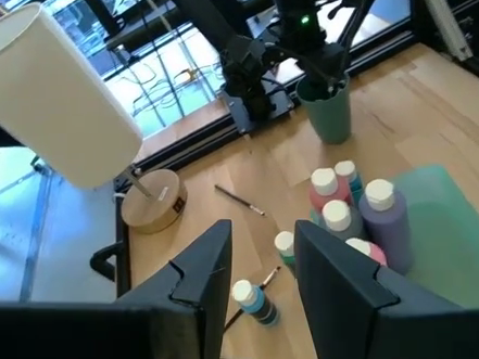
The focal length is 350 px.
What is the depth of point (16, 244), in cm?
237.5
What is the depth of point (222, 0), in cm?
102.0
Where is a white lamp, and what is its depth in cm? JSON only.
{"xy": [20, 68], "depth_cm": 42.6}
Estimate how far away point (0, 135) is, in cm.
210.5
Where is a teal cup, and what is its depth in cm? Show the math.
Location: (328, 109)
Endpoints: (306, 110), (349, 109)
Size in pixels = √((349 − 306)² + (110 − 109)²) = 43 px
Physical size ≈ 7.2 cm
Depth = focal length × physical size ÷ size in pixels = 350 × 7.2 ÷ 43 = 58.6 cm
